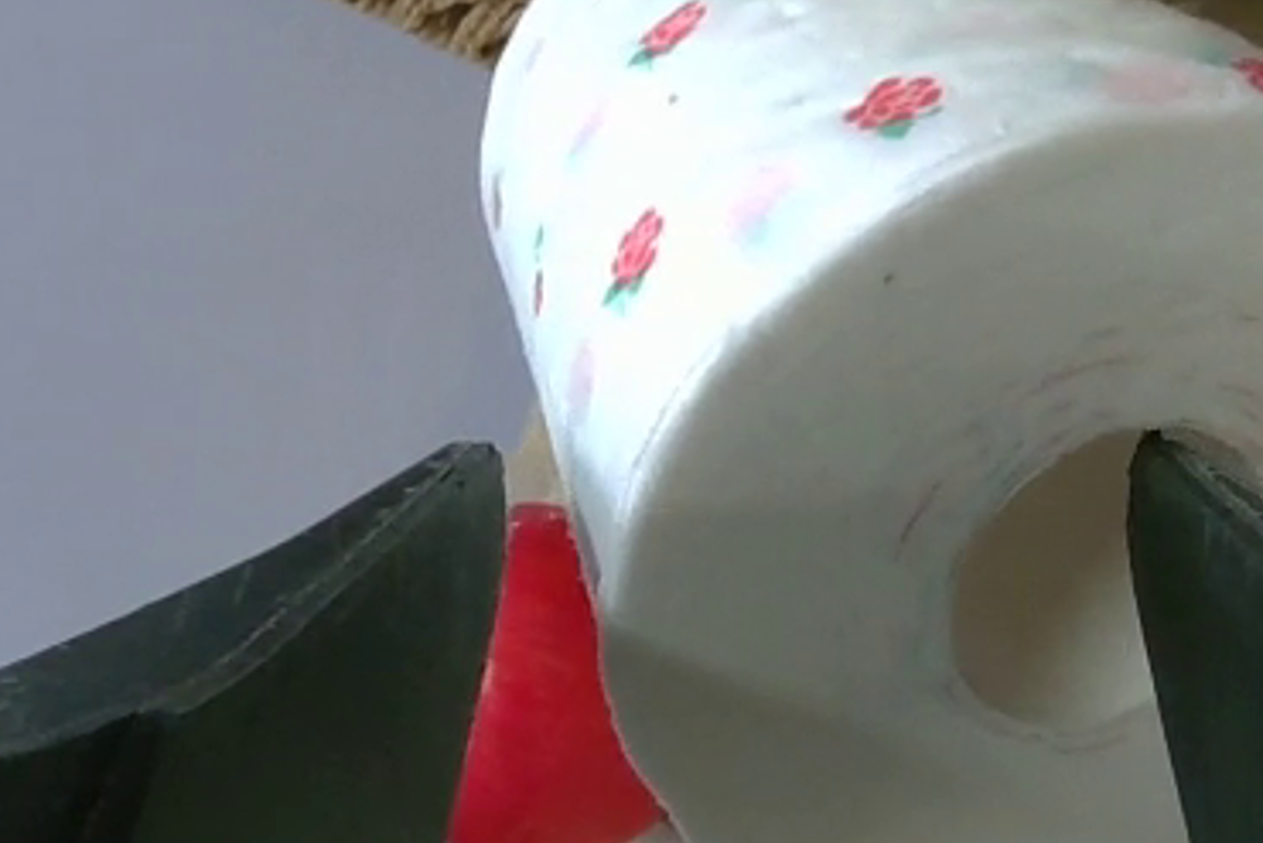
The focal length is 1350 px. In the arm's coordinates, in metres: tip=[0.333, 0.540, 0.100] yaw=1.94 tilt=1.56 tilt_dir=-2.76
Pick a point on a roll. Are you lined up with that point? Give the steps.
Roll: at (882, 213)
Where the gripper would land if lowered straight down: (809, 472)
Gap right in the image ~ 0.045 m
Gap up in the image ~ -0.008 m, after correcting for the viewing angle (in raw pixels, the point is above the landing spot)
Image right, in the arm's axes = (cos(yaw), sin(yaw)) = (cos(1.94), sin(1.94)) = (-0.361, 0.933)
Image up, in the arm's axes = (-sin(yaw), cos(yaw)) = (-0.933, -0.361)
Move = gap right * image right + gap up * image up = 0.045 * (-0.361, 0.933) + (-0.008) * (-0.933, -0.361) = (-0.009, 0.045) m
Target = tip + move = (0.333, 0.540) + (-0.009, 0.045) = (0.324, 0.585) m
Length of the move = sqrt((-0.009)**2 + 0.045**2) = 0.046 m
Lined up (within 0.02 m)? 0.046 >= 0.02, so no
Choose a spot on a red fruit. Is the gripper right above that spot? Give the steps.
Red fruit: at (547, 800)
Where the gripper would land if lowered straight down: (809, 472)
Gap right in the image ~ -0.151 m
Gap up in the image ~ 0.014 m, after correcting for the viewing angle (in raw pixels, the point is below the landing spot)
Image right, in the arm's axes = (cos(yaw), sin(yaw)) = (cos(1.94), sin(1.94)) = (-0.361, 0.933)
Image up, in the arm's axes = (-sin(yaw), cos(yaw)) = (-0.933, -0.361)
Move = gap right * image right + gap up * image up = -0.151 * (-0.361, 0.933) + 0.014 * (-0.933, -0.361) = (0.041, -0.146) m
Target = tip + move = (0.333, 0.540) + (0.041, -0.146) = (0.374, 0.394) m
Length of the move = sqrt(0.041**2 + (-0.146)**2) = 0.152 m
Lined up (within 0.02 m)? 0.152 >= 0.02, so no
